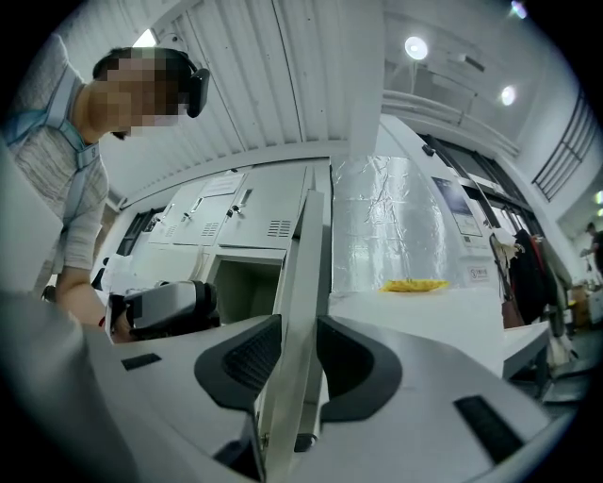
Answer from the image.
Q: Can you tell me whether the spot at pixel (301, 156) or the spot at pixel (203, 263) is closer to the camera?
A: the spot at pixel (203, 263)
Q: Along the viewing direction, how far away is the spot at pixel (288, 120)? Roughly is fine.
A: around 1166mm
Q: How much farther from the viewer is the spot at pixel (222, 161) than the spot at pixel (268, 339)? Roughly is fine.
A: around 1462mm
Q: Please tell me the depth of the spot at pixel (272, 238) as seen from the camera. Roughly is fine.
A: around 421mm
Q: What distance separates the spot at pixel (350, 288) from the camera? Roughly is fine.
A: around 352mm
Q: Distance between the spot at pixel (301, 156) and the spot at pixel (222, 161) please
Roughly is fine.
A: around 1049mm
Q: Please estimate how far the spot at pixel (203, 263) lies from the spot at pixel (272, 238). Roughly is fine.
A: around 247mm
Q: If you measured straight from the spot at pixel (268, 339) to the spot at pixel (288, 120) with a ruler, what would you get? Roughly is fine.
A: around 1731mm
